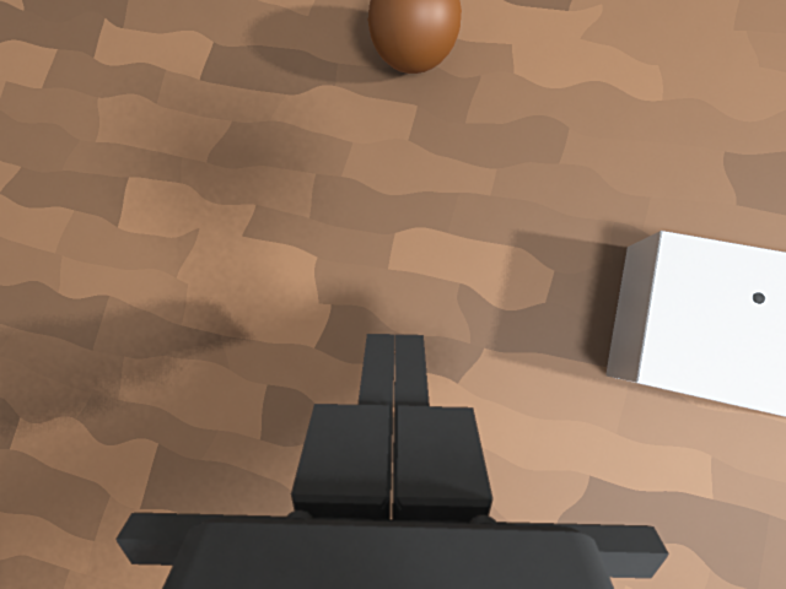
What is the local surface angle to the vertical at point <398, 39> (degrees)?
26
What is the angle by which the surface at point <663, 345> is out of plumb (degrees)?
90
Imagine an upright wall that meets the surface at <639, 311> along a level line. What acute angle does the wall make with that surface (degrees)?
0
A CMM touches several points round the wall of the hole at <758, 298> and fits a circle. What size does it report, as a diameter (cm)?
0.5
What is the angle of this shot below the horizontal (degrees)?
80
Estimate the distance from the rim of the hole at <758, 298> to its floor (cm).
0.4
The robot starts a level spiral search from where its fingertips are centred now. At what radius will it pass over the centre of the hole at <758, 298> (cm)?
13.5
